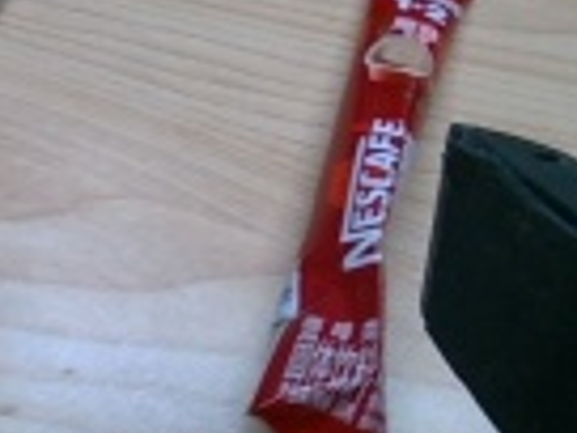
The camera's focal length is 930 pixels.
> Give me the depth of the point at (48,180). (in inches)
roughly 8 inches
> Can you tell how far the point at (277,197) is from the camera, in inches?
roughly 8 inches
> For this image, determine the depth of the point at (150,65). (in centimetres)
roughly 22 centimetres
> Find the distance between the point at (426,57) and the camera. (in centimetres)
roughly 22 centimetres
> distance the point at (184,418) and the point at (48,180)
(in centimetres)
roughly 6 centimetres
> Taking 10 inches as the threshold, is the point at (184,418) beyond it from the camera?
no
